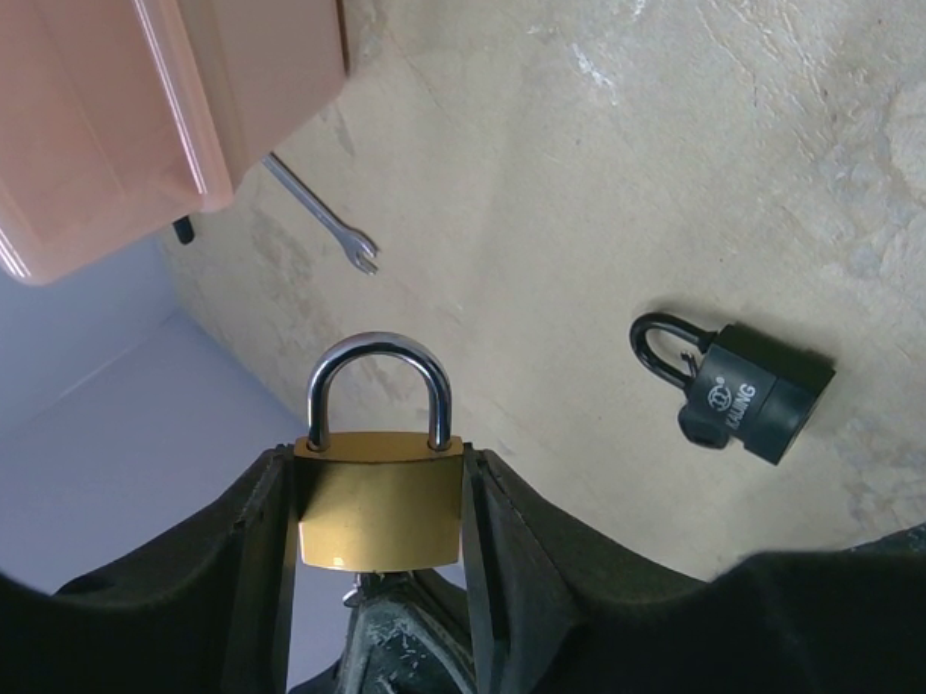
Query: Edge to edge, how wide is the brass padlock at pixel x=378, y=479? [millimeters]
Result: 37 mm
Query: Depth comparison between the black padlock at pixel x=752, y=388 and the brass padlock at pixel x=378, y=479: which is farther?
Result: the black padlock
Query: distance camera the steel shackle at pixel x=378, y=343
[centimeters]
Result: 13.7 cm
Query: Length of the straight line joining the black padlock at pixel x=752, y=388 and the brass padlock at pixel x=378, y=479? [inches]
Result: 8.6 in
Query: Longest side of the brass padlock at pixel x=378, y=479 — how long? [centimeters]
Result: 5.4 cm
